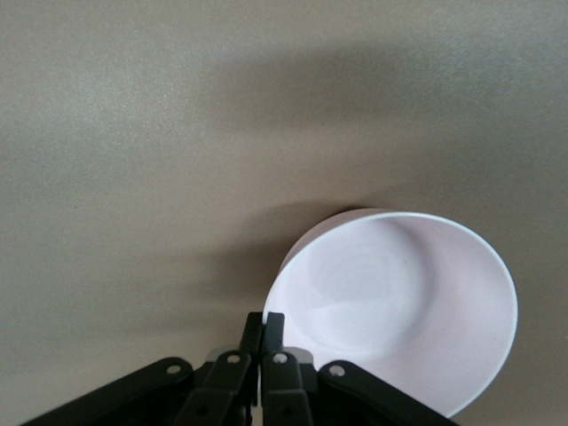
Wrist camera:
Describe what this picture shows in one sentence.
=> A black robotic gripper is at the rim of a pale pinkish-white cup or bowl over a plain beige-grey surface.
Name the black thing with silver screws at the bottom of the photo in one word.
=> Gripper
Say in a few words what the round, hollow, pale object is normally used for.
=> Holding food or drink
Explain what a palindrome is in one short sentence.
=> A palindrome is a word or phrase that reads the same forwards and backwards.
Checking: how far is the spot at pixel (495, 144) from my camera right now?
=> 7 inches
